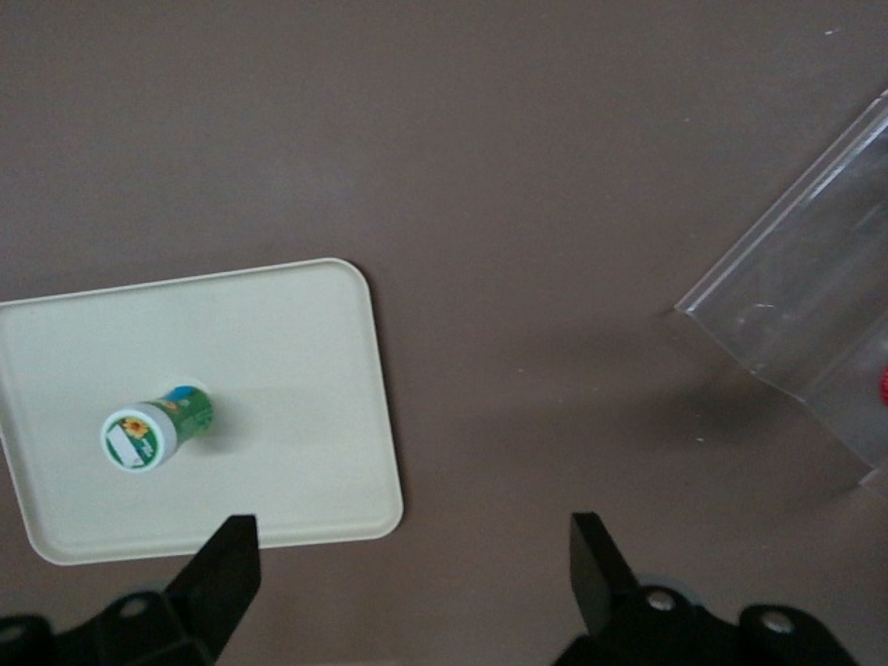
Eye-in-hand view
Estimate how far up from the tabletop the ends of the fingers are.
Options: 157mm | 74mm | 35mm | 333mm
333mm
